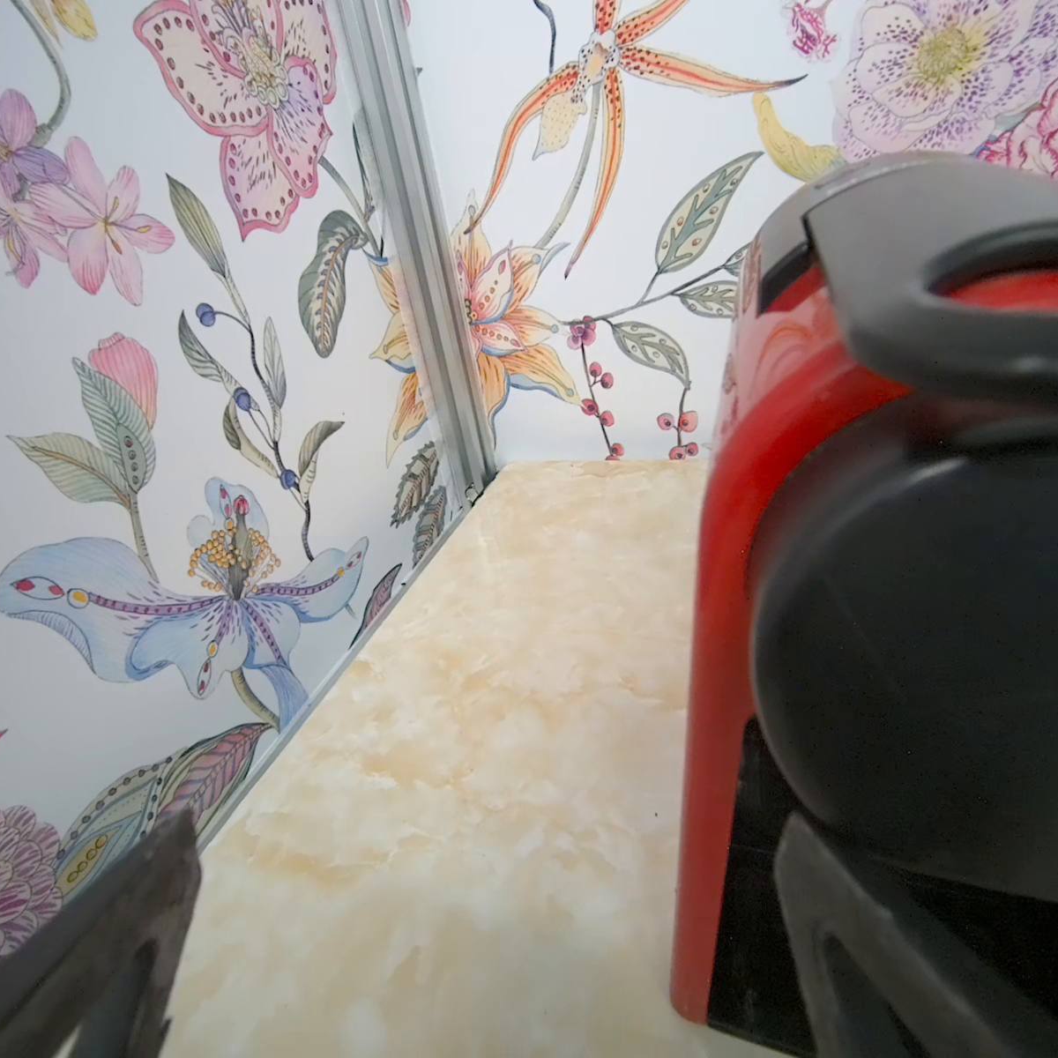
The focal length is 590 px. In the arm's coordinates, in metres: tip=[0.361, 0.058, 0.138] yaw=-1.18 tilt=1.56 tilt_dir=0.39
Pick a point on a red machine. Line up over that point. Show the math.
Red machine: pixel (798, 549)
Spot straight below the gripper: below the image
Gap right in the image ≈ 0.048 m
Gap up in the image ≈ 0.003 m
Image right, in the arm's axes = (cos(yaw), sin(yaw)) = (cos(-1.18), sin(-1.18)) = (0.381, -0.925)
Image up, in the arm's axes = (-sin(yaw), cos(yaw)) = (0.925, 0.381)
Move = gap right × image right + gap up × image up = 0.048 × (0.381, -0.925) + 0.003 × (0.925, 0.381) = (0.021, -0.043) m
New position = tip + move = (0.361, 0.058) + (0.021, -0.043) = (0.382, 0.015) m
Length of the move = √(0.021² + (-0.043)²) = 0.048 m
Already lined up (within 0.02 m)? 0.048 ≥ 0.02, so no
